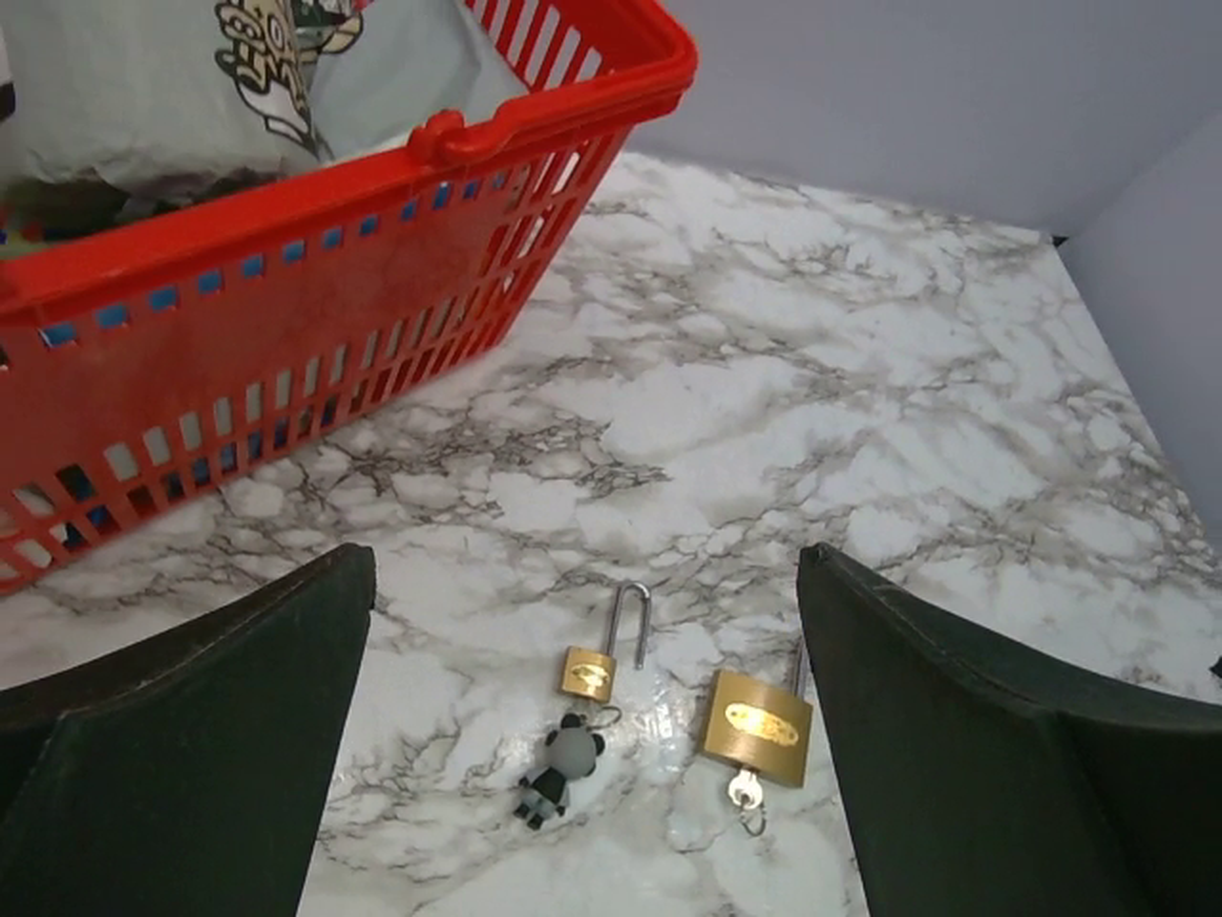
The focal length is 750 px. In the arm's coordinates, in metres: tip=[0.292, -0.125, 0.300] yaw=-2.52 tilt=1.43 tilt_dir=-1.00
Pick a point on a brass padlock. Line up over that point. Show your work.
Brass padlock: pixel (587, 677)
Going straight down, the gripper lands at: (415, 778)
Error right in the picture: about 0.086 m
Error up in the picture: about 0.056 m
Picture right, in the arm's axes = (cos(yaw), sin(yaw)) = (cos(-2.52), sin(-2.52)) = (-0.813, -0.582)
Picture up, in the arm's axes = (-sin(yaw), cos(yaw)) = (0.582, -0.813)
Move = error right * picture right + error up * picture up = 0.086 * (-0.813, -0.582) + 0.056 * (0.582, -0.813) = (-0.037, -0.096) m
Target = tip + move = (0.292, -0.125) + (-0.037, -0.096) = (0.255, -0.221) m
Length of the move = sqrt((-0.037)^2 + (-0.096)^2) = 0.103 m
Lined up before moving (within 0.02 m)? 0.103 >= 0.02, so no
